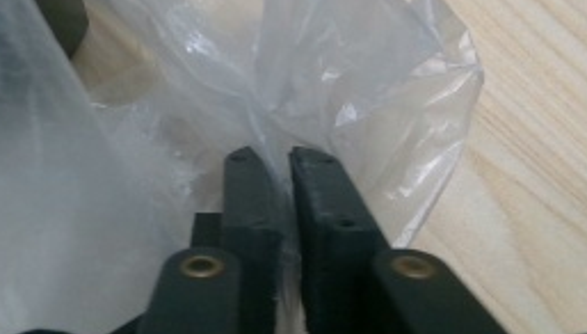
**Question:** Verify: the spot at pixel (393, 161) has smaller depth from the camera than the spot at pixel (476, 266). Reply YES or NO.
**Answer:** YES

**Question:** Which object, the spot at pixel (302, 8) or the spot at pixel (97, 145), has more distance to the camera?
**Answer:** the spot at pixel (302, 8)

**Question:** What's the distance to the spot at pixel (133, 193) from the camera position? [cm] No need to be exact.
**Answer:** 10 cm

**Question:** Please report the distance between the lens and the spot at pixel (451, 175). [cm] No need to be exact.
**Answer:** 13 cm

**Question:** Checking: how far is the spot at pixel (432, 113) from my camera right now? [cm] No need to be exact.
**Answer:** 12 cm

